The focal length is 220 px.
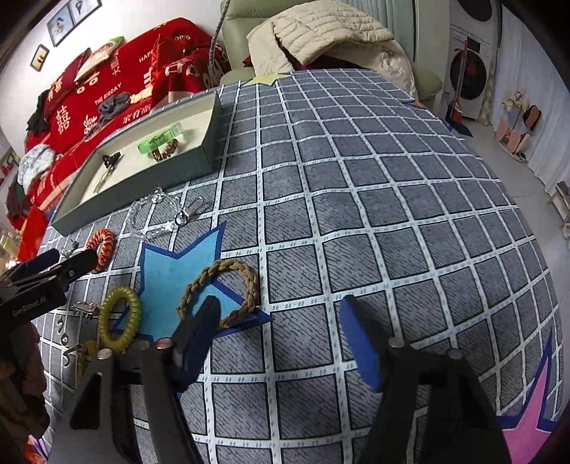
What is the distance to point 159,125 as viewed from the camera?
1.053 ft

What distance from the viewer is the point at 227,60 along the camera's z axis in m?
1.124

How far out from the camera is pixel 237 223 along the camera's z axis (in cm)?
17.2

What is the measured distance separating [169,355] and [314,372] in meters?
0.080

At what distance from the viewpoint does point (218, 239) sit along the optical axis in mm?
167

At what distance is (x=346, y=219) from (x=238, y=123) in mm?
217

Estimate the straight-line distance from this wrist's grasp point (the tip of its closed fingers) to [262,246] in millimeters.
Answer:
46

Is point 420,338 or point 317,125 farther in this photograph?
point 317,125

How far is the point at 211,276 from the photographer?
0.150 meters

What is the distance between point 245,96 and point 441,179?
13.71 inches

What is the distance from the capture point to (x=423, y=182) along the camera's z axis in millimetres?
166

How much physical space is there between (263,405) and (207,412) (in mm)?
37

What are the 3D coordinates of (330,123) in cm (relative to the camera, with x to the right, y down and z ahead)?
(6.3, -14.8, 23.6)

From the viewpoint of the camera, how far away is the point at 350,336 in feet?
0.306

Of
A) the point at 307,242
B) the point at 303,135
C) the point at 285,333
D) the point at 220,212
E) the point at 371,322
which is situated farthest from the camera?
the point at 303,135

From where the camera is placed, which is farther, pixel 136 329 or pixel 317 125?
pixel 317 125

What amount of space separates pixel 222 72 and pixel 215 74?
0.145m

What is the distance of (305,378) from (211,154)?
8.48 inches

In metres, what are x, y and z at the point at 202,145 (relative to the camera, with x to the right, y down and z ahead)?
(-0.073, -0.095, 0.187)

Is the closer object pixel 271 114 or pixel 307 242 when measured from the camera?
pixel 307 242

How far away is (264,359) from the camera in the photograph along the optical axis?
0.116m

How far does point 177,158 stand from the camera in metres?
0.188

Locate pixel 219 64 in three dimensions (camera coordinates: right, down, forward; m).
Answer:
(-0.381, -1.142, 1.015)

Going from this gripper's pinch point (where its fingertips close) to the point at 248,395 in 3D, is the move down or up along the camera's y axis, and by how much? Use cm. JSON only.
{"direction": "down", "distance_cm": 5.1}

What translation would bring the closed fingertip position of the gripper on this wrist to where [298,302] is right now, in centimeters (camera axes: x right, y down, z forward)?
(1.1, -0.1, 0.2)

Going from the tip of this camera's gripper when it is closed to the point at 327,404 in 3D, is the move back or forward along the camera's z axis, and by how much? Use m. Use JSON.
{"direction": "back", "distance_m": 0.034}

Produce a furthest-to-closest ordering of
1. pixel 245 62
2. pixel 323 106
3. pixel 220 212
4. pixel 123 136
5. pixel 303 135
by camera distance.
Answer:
pixel 245 62
pixel 123 136
pixel 323 106
pixel 303 135
pixel 220 212
